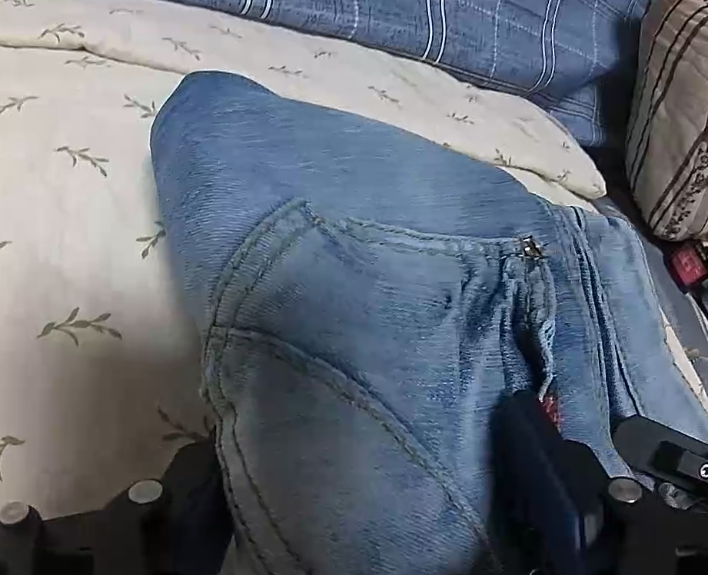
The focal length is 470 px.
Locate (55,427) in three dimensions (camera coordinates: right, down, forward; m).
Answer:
(-0.085, 0.040, 0.110)

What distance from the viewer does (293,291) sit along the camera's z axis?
108mm

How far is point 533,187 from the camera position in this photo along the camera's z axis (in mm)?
341

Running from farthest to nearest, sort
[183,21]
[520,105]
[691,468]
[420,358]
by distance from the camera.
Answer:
[520,105] > [183,21] > [691,468] > [420,358]

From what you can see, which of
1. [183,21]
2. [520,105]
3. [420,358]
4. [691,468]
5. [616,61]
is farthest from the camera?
[616,61]

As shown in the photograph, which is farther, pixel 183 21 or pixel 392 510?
pixel 183 21

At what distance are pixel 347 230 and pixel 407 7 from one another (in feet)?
1.029

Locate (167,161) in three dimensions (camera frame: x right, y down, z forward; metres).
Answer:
(-0.062, -0.041, 0.144)

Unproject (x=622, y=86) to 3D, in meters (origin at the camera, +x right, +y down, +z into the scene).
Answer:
(0.348, -0.263, 0.504)

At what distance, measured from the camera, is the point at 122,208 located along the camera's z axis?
0.163 m

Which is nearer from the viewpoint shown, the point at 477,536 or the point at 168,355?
the point at 477,536

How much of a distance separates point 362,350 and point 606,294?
11.8cm

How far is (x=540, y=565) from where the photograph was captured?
84mm

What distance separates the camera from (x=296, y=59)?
11.17 inches

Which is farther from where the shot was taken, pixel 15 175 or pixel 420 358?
pixel 15 175

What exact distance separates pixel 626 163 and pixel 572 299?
0.511 metres

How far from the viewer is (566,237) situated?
16.7 cm

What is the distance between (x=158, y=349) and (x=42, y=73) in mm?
159

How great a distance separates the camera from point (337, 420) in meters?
0.095

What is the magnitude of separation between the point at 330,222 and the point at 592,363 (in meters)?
0.093

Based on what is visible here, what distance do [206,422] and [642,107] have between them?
57.3 cm

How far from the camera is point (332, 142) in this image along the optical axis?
146 mm

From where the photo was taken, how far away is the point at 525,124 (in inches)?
15.49
